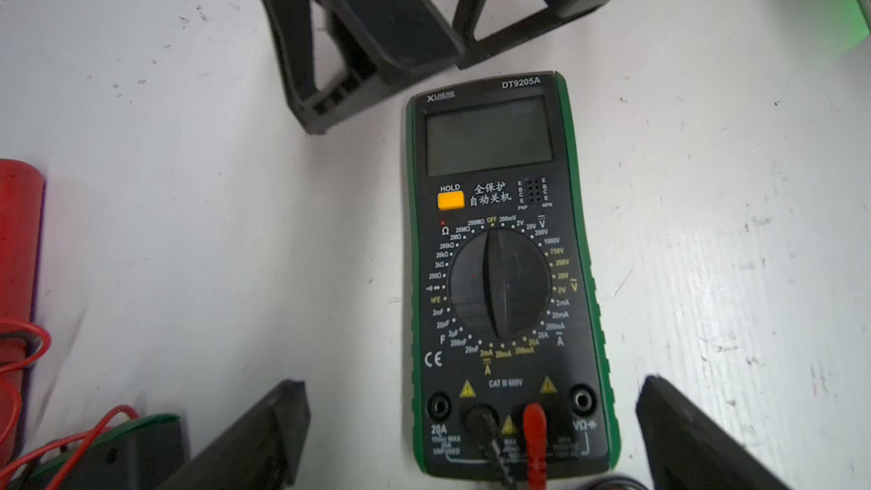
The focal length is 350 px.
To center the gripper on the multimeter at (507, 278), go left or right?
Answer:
right
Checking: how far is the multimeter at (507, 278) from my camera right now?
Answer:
15.0 cm
